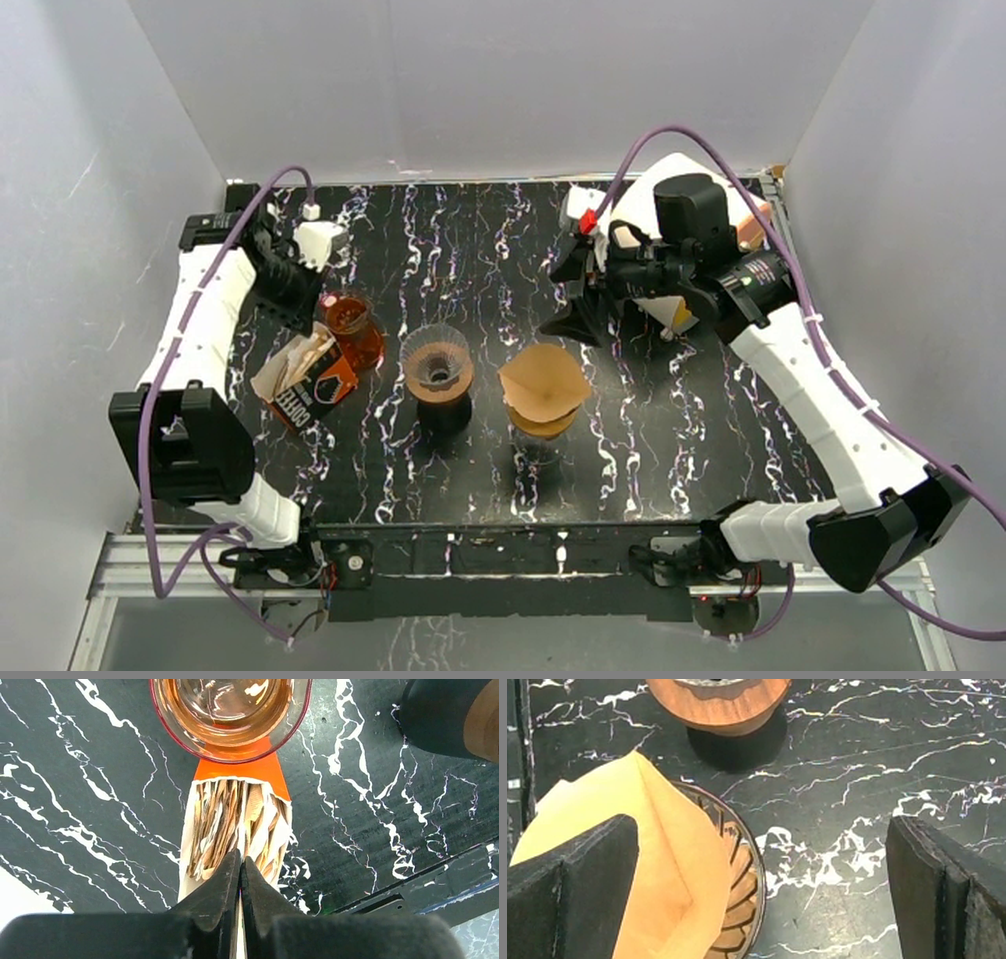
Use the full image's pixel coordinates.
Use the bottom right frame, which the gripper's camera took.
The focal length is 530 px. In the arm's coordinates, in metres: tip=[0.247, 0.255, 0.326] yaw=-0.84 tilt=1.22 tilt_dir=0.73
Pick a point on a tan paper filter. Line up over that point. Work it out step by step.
Tan paper filter: pixel (648, 854)
Where the gripper would land: (762, 876)
Error right in the picture ≈ -0.060 m
Error up in the picture ≈ 0.014 m
Picture right, in the arm's axes = (cos(yaw), sin(yaw)) = (cos(-0.84), sin(-0.84)) = (0.667, -0.745)
Picture up, in the arm's axes = (-sin(yaw), cos(yaw)) = (0.745, 0.667)
Move = error right · picture right + error up · picture up = -0.060 · (0.667, -0.745) + 0.014 · (0.745, 0.667) = (-0.030, 0.054) m
New position = tip + move = (0.247, 0.255) + (-0.030, 0.054) = (0.217, 0.309) m
Length of the move = √((-0.030)² + 0.054²) = 0.062 m
Already lined up (within 0.02 m)? 0.062 ≥ 0.02, so no
